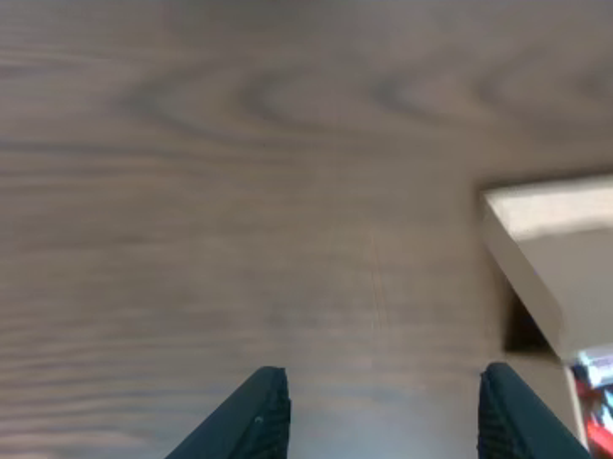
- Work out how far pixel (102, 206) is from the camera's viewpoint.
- about 43.9 cm
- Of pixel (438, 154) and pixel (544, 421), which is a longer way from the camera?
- pixel (438, 154)
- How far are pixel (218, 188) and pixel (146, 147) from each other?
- about 6.5 cm
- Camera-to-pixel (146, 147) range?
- about 44.8 cm
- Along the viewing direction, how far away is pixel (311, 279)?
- about 44.0 cm
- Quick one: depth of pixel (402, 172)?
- about 45.9 cm
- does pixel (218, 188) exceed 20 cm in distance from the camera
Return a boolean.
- true
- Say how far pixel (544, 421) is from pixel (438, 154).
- about 41.0 cm
